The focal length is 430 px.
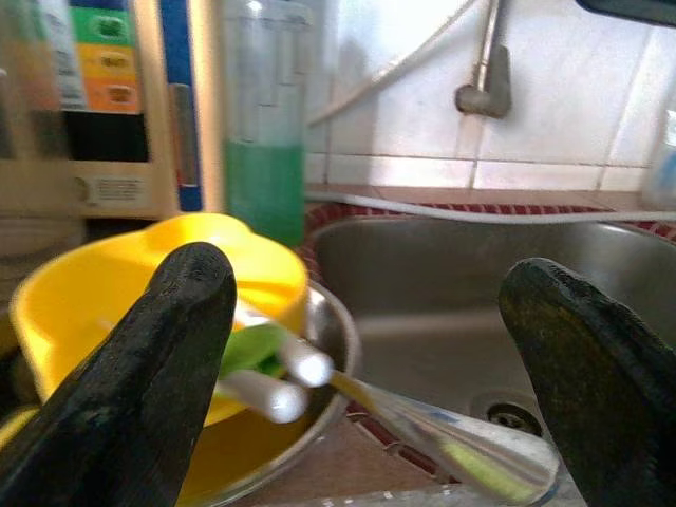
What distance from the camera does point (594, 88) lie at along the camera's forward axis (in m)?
0.53

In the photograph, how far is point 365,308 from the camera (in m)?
0.48

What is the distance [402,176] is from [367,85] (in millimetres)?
120

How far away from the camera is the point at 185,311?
7.4 cm

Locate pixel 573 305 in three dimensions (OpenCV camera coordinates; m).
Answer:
(0.042, 0.010, 0.078)

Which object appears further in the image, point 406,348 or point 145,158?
point 406,348

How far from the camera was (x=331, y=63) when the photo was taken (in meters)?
0.46

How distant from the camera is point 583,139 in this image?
0.56 meters

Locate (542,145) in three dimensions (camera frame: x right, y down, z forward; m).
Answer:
(0.259, -0.139, 0.553)

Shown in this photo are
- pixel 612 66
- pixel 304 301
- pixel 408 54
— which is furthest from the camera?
pixel 612 66

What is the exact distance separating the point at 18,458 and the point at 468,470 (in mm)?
144

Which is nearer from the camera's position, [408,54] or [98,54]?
[98,54]

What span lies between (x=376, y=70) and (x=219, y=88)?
9.40 inches

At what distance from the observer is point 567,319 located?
78 millimetres

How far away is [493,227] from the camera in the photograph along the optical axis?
1.570 ft

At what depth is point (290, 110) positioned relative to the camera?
29.5 centimetres

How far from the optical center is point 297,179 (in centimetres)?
32.4

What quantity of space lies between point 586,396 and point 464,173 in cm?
50.3

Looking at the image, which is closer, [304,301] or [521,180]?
[304,301]

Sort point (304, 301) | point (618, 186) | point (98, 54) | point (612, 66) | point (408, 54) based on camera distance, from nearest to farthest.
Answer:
1. point (304, 301)
2. point (98, 54)
3. point (408, 54)
4. point (612, 66)
5. point (618, 186)

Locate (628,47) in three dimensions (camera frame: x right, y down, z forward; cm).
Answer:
(35.1, -25.1, 52.1)

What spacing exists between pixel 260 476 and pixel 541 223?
17.64 inches
